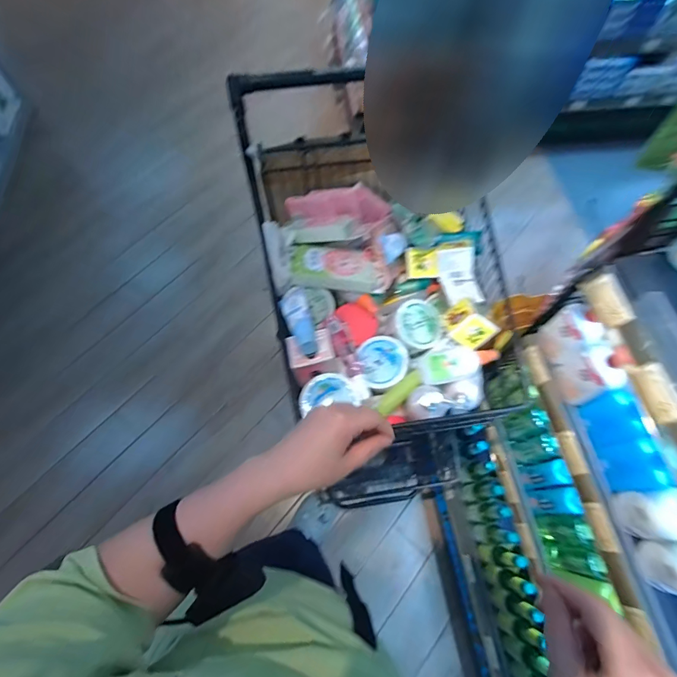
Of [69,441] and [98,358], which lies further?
[98,358]

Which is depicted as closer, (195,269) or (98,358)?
(98,358)

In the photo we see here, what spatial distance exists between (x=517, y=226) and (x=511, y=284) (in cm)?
29.3

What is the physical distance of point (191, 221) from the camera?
2014 mm

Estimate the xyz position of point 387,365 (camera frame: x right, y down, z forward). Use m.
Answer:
(0.086, 0.048, 0.679)

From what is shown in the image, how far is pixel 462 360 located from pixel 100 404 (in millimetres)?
1507

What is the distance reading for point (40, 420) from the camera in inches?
60.58

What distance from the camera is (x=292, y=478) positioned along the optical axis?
0.36 m

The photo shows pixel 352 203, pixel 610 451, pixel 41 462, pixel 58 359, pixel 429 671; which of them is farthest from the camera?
pixel 58 359

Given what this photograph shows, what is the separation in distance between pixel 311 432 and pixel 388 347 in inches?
13.85

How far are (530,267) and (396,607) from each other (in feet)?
5.45

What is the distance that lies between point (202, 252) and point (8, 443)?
110.2cm

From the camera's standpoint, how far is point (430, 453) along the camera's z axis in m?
1.31

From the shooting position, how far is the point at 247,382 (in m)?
1.60

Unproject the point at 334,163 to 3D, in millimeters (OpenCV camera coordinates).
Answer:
(-9, -341, 746)

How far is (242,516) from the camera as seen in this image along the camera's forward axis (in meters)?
0.34

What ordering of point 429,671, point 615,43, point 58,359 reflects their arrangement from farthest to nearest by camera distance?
1. point 615,43
2. point 58,359
3. point 429,671

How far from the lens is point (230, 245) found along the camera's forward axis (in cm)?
187.9

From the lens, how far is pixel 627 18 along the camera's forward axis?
181.2cm

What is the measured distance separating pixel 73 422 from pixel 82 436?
0.236 feet

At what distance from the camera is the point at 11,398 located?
5.099ft

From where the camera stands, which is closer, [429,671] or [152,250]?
[429,671]

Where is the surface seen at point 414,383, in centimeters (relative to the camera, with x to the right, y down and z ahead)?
(12.7, 7.5, 64.5)
